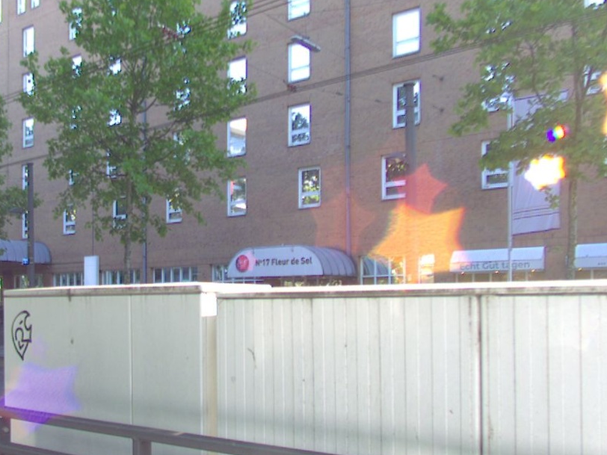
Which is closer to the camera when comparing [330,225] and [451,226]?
[451,226]

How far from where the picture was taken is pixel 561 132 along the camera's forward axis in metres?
15.5

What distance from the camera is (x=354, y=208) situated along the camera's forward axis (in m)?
32.2

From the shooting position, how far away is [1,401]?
12255 millimetres

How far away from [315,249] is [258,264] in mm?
2425

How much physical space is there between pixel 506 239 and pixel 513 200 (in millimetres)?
5014

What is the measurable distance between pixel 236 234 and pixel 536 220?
1494cm

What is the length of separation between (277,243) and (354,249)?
150 inches

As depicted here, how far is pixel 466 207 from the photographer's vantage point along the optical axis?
29.9 m

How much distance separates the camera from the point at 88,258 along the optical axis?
132 feet

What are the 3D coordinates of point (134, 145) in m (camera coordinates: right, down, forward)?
(-4.62, -2.24, 20.37)

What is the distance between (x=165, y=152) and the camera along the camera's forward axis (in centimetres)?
1945

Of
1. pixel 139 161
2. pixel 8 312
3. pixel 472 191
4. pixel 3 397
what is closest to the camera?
pixel 8 312

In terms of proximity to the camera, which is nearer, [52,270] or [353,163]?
[353,163]

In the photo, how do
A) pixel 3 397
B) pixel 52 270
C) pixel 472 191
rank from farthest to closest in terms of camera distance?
pixel 52 270, pixel 472 191, pixel 3 397

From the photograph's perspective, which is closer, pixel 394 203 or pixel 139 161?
pixel 139 161

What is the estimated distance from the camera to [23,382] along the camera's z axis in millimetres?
16147

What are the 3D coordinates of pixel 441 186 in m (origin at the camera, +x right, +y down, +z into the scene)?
(5.02, -1.46, 30.48)

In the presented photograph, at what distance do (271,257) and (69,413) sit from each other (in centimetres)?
1992

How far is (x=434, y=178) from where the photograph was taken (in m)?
30.6

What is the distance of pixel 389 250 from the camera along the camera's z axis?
31.3 meters

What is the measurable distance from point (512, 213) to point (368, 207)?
5.48 m

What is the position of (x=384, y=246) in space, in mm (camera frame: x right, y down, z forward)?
(3091, 756, 31370)
